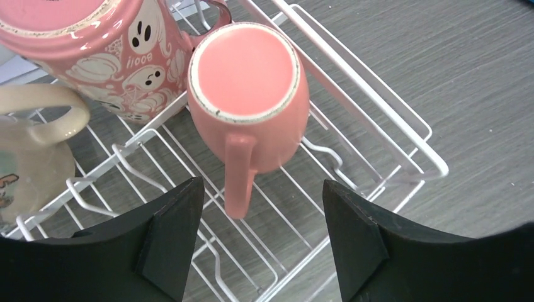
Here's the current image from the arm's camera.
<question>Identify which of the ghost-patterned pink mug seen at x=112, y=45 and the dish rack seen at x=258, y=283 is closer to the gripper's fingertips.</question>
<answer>The ghost-patterned pink mug</answer>
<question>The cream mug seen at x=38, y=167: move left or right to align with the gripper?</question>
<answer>Right</answer>
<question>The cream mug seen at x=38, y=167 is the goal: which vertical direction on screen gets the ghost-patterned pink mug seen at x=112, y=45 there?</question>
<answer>Down</answer>
